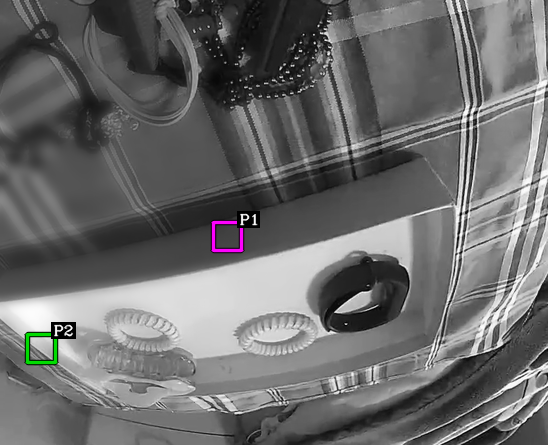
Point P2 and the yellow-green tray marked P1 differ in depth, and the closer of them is the yellow-green tray marked P1.
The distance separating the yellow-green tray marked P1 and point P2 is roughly 187 millimetres.
